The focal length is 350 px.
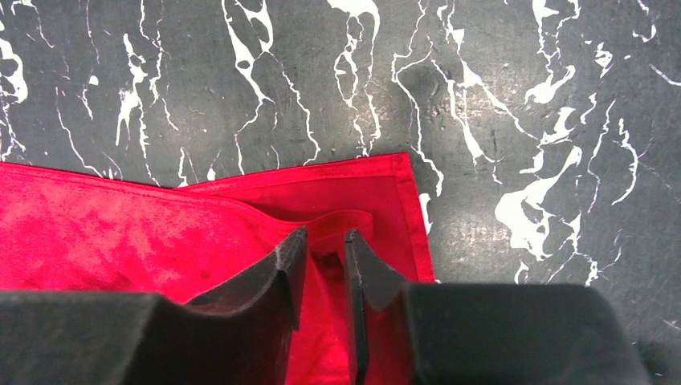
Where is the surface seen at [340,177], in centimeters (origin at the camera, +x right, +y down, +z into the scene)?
(-0.1, -1.0, 18.7)

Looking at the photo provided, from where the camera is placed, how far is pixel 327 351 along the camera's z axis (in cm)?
21.0

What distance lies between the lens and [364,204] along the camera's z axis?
0.188 m

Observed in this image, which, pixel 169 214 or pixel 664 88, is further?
pixel 169 214

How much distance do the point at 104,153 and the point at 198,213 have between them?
0.073 metres

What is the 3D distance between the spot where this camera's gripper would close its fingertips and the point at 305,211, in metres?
0.048

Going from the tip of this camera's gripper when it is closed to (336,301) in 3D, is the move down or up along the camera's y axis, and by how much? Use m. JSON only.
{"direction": "down", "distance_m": 0.042}

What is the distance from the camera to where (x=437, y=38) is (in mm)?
164

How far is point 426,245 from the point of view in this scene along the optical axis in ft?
0.619

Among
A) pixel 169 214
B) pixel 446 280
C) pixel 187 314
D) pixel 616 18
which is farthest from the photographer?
pixel 169 214

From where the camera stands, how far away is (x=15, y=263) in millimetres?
250

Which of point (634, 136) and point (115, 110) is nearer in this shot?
point (634, 136)

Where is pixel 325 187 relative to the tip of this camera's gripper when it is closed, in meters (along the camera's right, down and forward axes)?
(-0.001, -0.022, 0.040)

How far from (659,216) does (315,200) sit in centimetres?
16.8

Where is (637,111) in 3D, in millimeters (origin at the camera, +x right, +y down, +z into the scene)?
(134, -38, 155)

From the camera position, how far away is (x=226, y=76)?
0.620 feet

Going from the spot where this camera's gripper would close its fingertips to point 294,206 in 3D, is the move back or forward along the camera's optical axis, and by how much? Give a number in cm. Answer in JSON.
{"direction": "forward", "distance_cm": 4.7}

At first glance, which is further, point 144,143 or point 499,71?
point 144,143

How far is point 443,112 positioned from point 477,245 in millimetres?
72

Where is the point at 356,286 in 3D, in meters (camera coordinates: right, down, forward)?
(0.004, 0.024, 0.091)

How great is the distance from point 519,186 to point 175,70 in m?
0.194

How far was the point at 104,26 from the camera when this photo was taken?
0.196 m

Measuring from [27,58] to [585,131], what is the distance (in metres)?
0.314

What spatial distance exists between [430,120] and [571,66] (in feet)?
0.215

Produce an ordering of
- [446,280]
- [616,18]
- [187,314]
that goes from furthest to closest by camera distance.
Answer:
[446,280] > [616,18] > [187,314]

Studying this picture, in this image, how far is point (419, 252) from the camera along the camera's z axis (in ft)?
0.622

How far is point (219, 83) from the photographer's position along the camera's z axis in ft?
0.625
